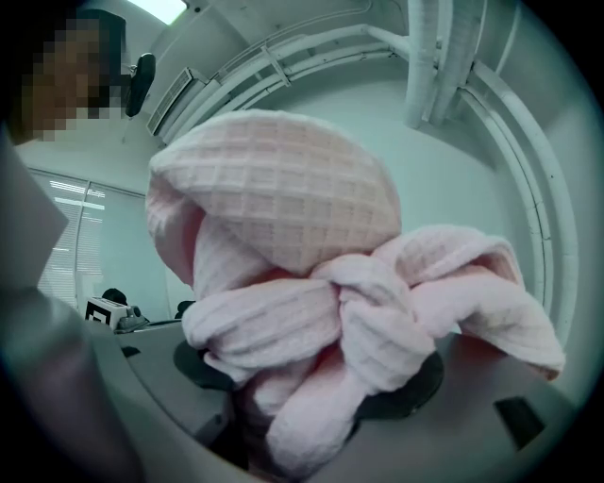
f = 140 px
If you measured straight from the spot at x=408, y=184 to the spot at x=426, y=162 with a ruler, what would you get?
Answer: ~21.5 centimetres.
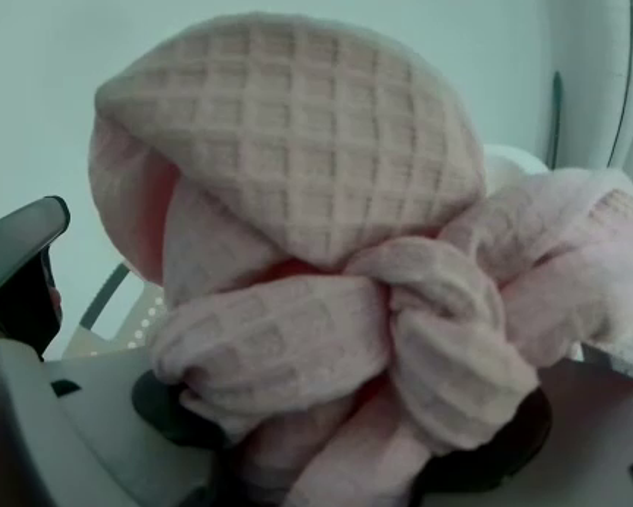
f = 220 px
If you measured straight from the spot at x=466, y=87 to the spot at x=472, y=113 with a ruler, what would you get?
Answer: ~9.4 centimetres.
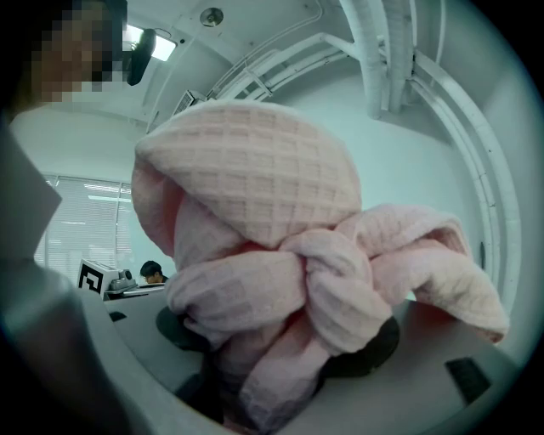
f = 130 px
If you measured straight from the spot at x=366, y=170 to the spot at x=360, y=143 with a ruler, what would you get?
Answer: ~24.4 centimetres.
